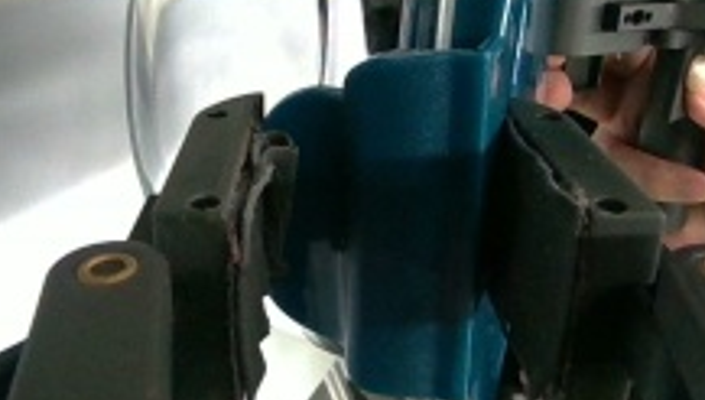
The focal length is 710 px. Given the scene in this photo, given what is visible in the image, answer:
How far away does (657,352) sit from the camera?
0.075 m

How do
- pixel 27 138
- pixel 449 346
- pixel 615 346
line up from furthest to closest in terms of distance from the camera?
pixel 27 138 > pixel 449 346 > pixel 615 346

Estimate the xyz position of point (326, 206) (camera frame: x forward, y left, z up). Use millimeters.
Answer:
(112, 4, -1)

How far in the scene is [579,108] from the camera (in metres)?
0.310

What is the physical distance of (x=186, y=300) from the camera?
0.079 metres

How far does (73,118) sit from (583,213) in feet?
0.938

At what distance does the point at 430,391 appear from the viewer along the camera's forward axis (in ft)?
0.360

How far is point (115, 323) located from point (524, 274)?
2.03 inches

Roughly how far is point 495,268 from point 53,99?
26.5 cm

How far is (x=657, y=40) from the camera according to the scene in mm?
221

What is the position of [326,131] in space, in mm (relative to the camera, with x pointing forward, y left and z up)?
(107, 4, 11)

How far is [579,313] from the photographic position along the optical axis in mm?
80

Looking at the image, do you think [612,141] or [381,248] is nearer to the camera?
[381,248]

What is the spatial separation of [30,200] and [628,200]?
0.263 metres

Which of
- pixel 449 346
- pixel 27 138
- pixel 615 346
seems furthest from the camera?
pixel 27 138

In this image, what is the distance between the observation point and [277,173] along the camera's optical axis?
0.317 feet

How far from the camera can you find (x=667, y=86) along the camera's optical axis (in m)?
0.267

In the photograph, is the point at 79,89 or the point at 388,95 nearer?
the point at 388,95

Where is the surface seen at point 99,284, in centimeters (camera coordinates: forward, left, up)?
(6.8, 2.5, -0.8)

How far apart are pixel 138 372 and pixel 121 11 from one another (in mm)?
338

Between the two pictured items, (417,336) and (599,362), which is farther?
(417,336)

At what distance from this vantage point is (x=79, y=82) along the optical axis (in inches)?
12.71

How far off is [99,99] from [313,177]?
0.254 metres
